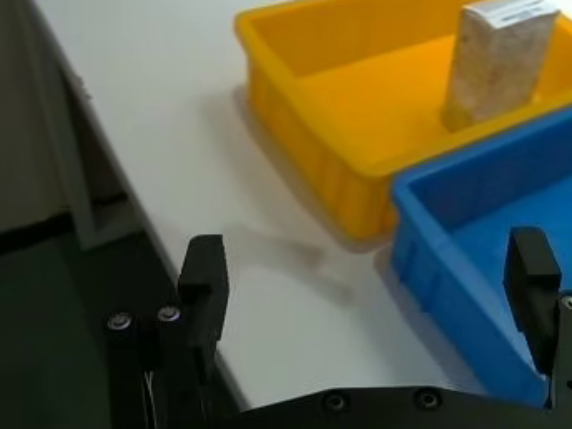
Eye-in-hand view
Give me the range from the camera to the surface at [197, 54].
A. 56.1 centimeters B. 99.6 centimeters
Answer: A
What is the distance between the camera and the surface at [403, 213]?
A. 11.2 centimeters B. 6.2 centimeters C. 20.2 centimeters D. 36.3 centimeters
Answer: D
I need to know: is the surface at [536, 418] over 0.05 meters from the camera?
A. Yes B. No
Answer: A
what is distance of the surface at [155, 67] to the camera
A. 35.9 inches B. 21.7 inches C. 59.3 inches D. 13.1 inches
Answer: B
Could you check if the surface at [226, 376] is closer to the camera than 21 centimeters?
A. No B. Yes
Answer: A
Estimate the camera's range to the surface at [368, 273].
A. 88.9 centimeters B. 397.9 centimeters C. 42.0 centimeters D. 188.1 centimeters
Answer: C
